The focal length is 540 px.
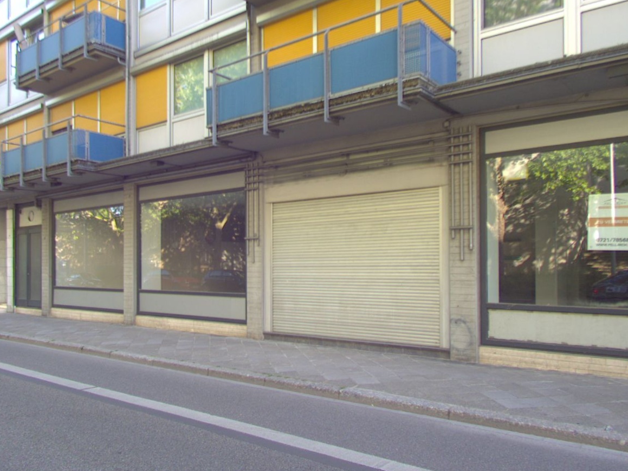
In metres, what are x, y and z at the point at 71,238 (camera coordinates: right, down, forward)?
(-7.25, 0.07, 15.41)

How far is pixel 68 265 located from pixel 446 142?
11.6 metres

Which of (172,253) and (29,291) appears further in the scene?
(172,253)

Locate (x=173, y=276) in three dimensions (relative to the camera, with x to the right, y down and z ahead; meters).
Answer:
(-5.01, 1.42, 18.70)

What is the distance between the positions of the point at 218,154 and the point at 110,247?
7819mm

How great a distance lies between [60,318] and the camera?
1443 centimetres

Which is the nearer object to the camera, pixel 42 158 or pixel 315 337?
pixel 315 337

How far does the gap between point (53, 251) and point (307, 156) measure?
898 cm

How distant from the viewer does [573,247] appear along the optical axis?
48.0 feet

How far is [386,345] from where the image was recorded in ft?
29.3

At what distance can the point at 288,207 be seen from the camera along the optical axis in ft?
33.5

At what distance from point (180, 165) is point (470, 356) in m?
6.89

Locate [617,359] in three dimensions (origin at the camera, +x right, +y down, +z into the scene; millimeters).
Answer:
(3728, 1511, 7268)

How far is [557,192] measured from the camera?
12.6 metres

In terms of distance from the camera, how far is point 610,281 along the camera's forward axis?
1917cm

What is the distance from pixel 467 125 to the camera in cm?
834

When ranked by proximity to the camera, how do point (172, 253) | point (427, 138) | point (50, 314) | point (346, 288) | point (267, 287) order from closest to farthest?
point (427, 138)
point (346, 288)
point (267, 287)
point (50, 314)
point (172, 253)

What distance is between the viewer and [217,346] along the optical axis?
9549mm

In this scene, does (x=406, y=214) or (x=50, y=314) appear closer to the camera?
(x=406, y=214)

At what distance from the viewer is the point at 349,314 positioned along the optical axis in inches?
370

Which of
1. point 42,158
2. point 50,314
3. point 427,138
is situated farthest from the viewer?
point 50,314

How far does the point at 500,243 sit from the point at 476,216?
0.83 metres

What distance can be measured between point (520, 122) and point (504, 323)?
2.72 m
